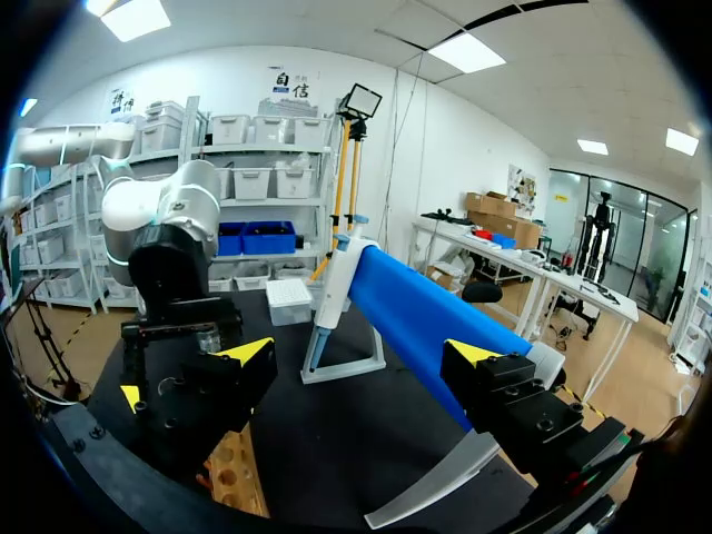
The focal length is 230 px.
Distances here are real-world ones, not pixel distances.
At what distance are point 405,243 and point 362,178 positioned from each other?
3.250 feet

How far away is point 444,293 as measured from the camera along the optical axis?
0.168 meters

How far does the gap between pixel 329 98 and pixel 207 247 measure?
7.889ft

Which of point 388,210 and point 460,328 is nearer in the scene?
point 460,328

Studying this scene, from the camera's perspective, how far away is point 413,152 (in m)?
2.551

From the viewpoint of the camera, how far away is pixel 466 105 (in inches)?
102.46

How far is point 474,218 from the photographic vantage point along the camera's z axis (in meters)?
3.031

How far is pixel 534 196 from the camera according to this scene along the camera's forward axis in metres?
3.762

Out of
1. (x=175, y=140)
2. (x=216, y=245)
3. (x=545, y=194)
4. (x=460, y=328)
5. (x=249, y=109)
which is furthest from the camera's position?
(x=545, y=194)

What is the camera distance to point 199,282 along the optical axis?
17.4 cm

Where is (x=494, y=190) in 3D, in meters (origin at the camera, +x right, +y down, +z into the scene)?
(2.180, -1.135, 3.269)

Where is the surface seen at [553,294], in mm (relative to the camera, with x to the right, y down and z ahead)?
(2826, 498, 2561)

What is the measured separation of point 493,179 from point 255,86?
3547mm

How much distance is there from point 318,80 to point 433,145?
1593mm

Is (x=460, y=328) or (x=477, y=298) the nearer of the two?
(x=460, y=328)

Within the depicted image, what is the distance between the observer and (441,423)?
302 millimetres

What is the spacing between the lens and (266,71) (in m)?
1.628

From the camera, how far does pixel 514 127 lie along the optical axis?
118.85 inches

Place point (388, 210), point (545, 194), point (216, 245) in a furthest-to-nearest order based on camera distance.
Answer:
point (545, 194) → point (388, 210) → point (216, 245)

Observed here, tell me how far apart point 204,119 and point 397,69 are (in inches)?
86.67

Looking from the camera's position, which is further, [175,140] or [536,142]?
[536,142]

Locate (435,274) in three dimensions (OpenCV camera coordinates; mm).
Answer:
(709, 131, 2152)

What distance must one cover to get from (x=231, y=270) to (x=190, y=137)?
1.233 metres
